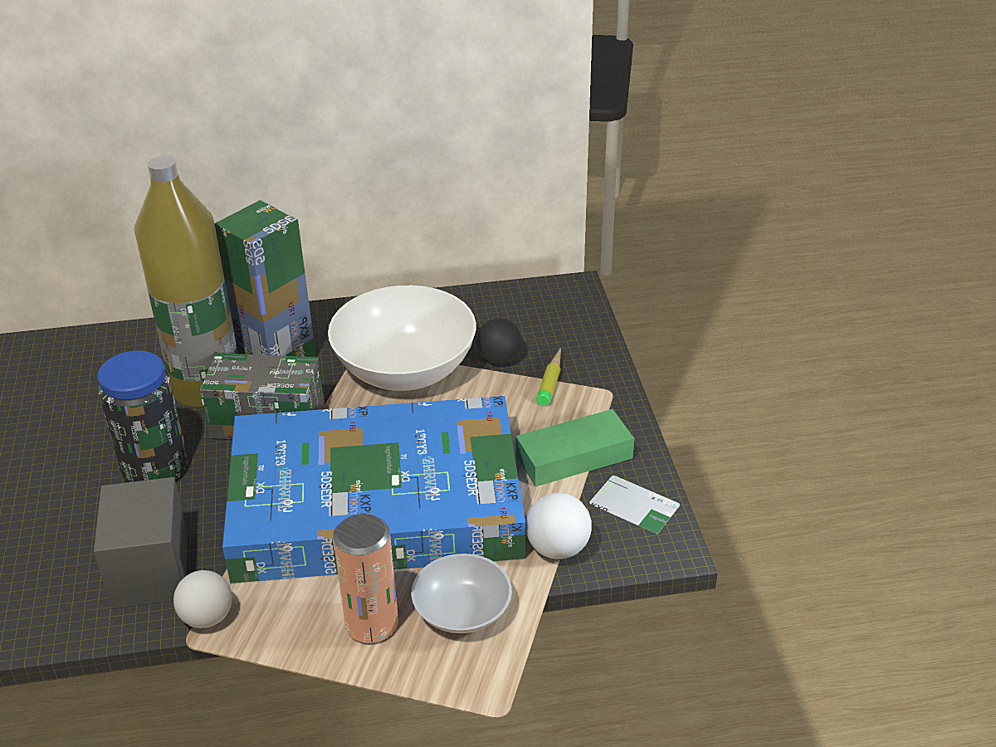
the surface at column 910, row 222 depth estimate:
340 cm
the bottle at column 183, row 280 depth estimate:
143 cm
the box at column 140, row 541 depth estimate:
125 cm
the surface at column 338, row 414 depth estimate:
144 cm
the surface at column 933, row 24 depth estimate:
437 cm
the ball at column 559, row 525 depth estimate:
130 cm
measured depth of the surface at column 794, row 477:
264 cm
